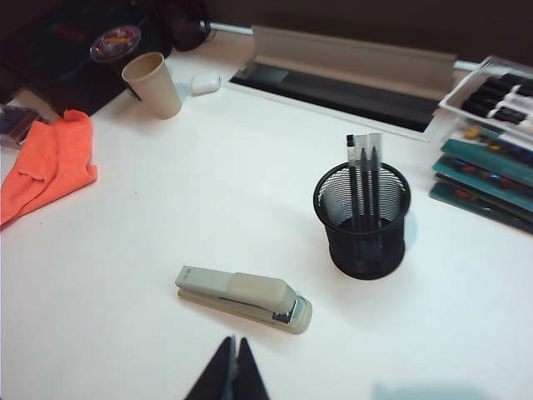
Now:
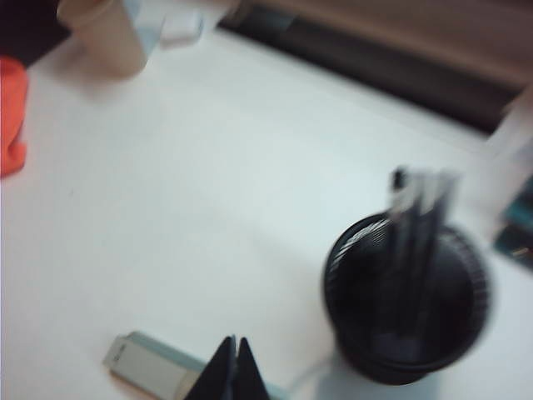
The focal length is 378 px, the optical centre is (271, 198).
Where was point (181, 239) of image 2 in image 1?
[219, 215]
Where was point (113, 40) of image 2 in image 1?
[161, 90]
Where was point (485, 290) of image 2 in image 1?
[404, 192]
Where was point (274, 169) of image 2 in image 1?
[280, 165]
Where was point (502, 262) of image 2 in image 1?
[433, 204]
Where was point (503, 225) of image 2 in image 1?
[435, 181]
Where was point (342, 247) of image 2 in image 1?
[325, 182]
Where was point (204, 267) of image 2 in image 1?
[237, 230]
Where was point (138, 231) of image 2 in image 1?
[187, 213]
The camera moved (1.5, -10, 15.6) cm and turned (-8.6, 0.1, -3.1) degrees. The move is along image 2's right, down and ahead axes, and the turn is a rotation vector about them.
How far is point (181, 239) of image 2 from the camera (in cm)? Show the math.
Same point in image 1: (219, 215)
Lens distortion: small
Corrected for the turn = (219, 215) rotated by (8.6, -0.1, 3.1) degrees = (219, 155)
Shift in y = 155 - 239 = -84 px
Pixels from centre = 155 - 198 = -43 px
Depth = (focal length × move down - pixels from centre × move ahead) / shift = (378 × (-10) - (-43) × 15.6) / (-84) = (-3780 - (-670.8)) / (-84) = -3109.2 / (-84) = 37.0 cm
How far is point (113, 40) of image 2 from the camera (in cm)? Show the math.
Same point in image 1: (161, 90)
Lens distortion: small
Corrected for the turn = (161, 90) rotated by (8.6, -0.1, 3.1) degrees = (162, 19)
Shift in x = 162 - 113 = 49 px
Pixels from centre = 162 - 271 = -109 px
Depth = (focal length × move right - pixels from centre × move ahead) / shift = (378 × 1.5 - (-109) × 15.6) / 49 = (567 - (-1700.4)) / 49 = 2267.4 / 49 = 46.3 cm
